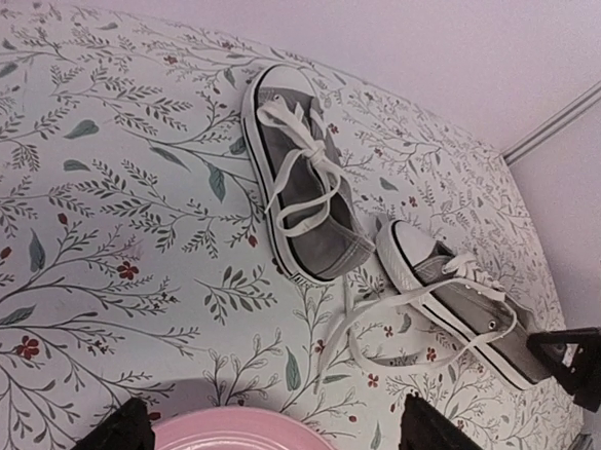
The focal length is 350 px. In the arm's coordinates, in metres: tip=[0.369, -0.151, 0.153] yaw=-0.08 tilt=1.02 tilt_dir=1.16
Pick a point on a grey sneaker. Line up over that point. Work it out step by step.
Grey sneaker: at (321, 241)
Going straight down, the gripper lands at: (182, 413)
Offset right in the picture ≈ 0.093 m
Offset up in the picture ≈ 0.130 m
Picture right, in the arm's axes = (cos(yaw), sin(yaw)) = (cos(-0.08), sin(-0.08)) = (0.997, -0.080)
Picture up, in the arm's axes = (-sin(yaw), cos(yaw)) = (0.080, 0.997)
Move = offset right × picture right + offset up × picture up = 0.093 × (0.997, -0.080) + 0.130 × (0.080, 0.997) = (0.103, 0.122) m
Target = tip + move = (0.369, -0.151) + (0.103, 0.122) = (0.472, -0.029) m
Distance to move = √(0.103² + 0.122²) = 0.160 m
Lined up to begin with (within 0.02 m)? 0.160 ≥ 0.02, so no
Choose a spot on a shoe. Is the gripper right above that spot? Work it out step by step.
Shoe: at (444, 285)
Going straight down, the gripper lands at: (182, 413)
Offset right in the picture ≈ 0.238 m
Offset up in the picture ≈ 0.113 m
Picture right, in the arm's axes = (cos(yaw), sin(yaw)) = (cos(-0.08), sin(-0.08)) = (0.997, -0.080)
Picture up, in the arm's axes = (-sin(yaw), cos(yaw)) = (0.080, 0.997)
Move = offset right × picture right + offset up × picture up = 0.238 × (0.997, -0.080) + 0.113 × (0.080, 0.997) = (0.246, 0.094) m
Target = tip + move = (0.369, -0.151) + (0.246, 0.094) = (0.615, -0.057) m
Distance to move = √(0.246² + 0.094²) = 0.263 m
Lined up (within 0.02 m)? 0.263 ≥ 0.02, so no
